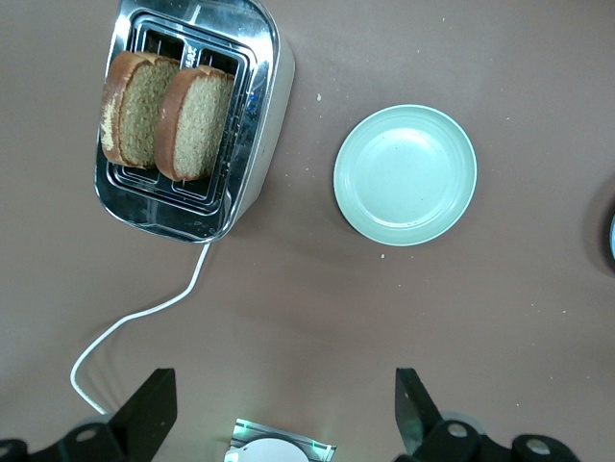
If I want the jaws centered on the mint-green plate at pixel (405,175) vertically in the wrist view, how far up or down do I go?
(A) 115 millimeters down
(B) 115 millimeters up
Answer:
(B) 115 millimeters up
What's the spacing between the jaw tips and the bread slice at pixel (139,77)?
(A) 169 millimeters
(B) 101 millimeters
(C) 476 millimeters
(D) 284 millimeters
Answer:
(D) 284 millimeters
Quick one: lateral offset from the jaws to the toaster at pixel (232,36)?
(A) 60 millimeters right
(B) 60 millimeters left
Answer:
(B) 60 millimeters left
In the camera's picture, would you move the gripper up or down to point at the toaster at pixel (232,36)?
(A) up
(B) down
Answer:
(A) up
